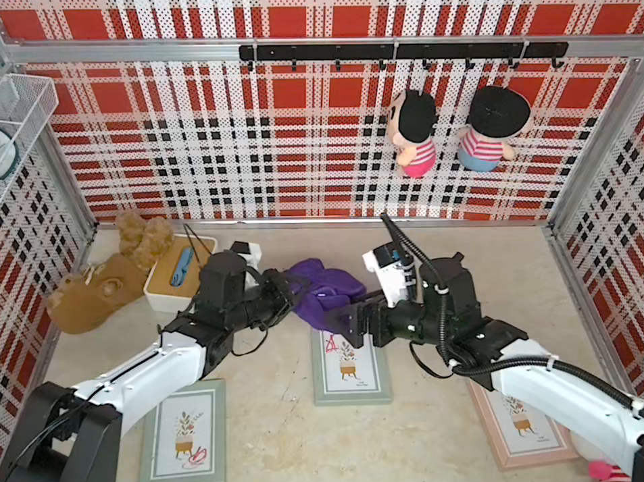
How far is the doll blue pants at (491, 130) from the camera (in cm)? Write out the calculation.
Opposite edges: (478, 171), (504, 89)
Real size ≈ 16.3 cm
Apparent size = √((504 - 478)² + (171 - 89)²) = 86 px
Focal length ≈ 500 px
Depth = focal length · real size / apparent size = 500 · 16.3 / 86 = 94.8 cm
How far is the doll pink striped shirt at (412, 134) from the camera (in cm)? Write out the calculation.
Opposite edges: (410, 89), (413, 179)
Real size ≈ 18.0 cm
Apparent size = √((413 - 410)² + (179 - 89)²) = 90 px
Depth = focal length · real size / apparent size = 500 · 18.0 / 90 = 100.0 cm
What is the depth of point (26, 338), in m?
1.01
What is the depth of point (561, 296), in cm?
109.7
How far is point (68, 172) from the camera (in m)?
1.13
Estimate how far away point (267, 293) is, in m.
0.78
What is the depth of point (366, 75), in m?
0.99
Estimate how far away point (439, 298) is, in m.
0.63
